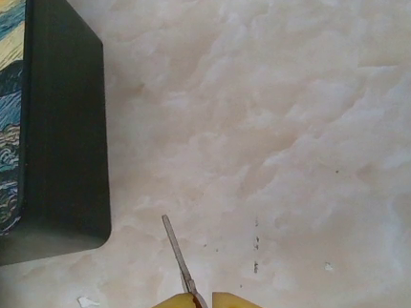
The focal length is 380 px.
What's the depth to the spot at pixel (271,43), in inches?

The camera is 10.4 inches from the spot at pixel (271,43).

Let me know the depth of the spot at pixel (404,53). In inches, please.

It's about 9.2 inches away.

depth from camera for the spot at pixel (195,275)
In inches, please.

I'd say 8.8 inches.

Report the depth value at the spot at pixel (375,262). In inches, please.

The depth is 7.9 inches.

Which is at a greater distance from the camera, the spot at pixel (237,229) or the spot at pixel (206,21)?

The spot at pixel (206,21) is the farther one.

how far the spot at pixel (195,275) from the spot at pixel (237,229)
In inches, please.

I get 1.5 inches.

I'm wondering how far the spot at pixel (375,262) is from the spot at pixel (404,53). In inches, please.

Straight line: 5.0 inches.

